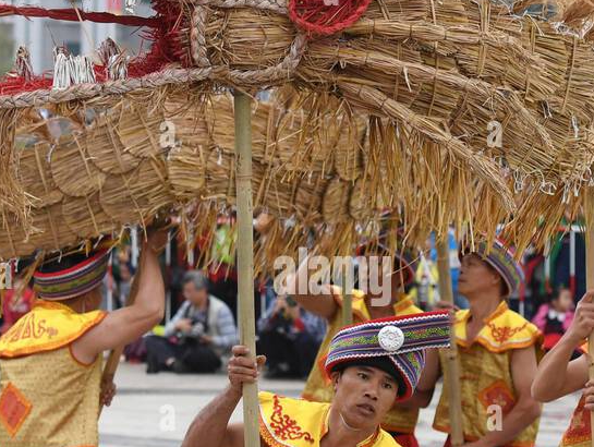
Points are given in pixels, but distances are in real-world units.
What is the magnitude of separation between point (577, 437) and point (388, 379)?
4.11 ft

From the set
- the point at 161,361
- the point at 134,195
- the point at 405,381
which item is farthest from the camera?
the point at 161,361

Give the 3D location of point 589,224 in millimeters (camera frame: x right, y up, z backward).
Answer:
(927, -1, -6001)

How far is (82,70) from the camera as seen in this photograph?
534 centimetres

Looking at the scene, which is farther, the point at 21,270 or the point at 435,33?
the point at 21,270

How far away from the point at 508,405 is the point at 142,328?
5.73 feet

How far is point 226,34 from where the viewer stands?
507 centimetres

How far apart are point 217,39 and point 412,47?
21.4 inches

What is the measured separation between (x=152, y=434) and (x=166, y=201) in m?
8.29

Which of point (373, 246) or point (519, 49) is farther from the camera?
point (373, 246)

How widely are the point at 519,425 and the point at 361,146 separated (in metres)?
1.71

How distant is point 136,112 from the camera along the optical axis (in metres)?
6.64

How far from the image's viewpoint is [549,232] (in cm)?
623

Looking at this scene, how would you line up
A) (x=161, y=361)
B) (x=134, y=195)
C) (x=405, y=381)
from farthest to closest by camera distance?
(x=161, y=361), (x=134, y=195), (x=405, y=381)

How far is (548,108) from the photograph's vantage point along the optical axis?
5.64 m

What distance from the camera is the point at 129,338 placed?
674 cm

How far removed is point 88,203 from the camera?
670 cm

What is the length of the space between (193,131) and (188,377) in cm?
1263

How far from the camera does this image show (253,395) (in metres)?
4.92

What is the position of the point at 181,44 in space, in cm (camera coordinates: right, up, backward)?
(-31, 48, -513)

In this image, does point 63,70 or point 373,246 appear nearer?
point 63,70

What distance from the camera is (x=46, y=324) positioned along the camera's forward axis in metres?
6.93

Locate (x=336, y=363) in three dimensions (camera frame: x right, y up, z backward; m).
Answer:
(0.11, -0.38, -5.10)
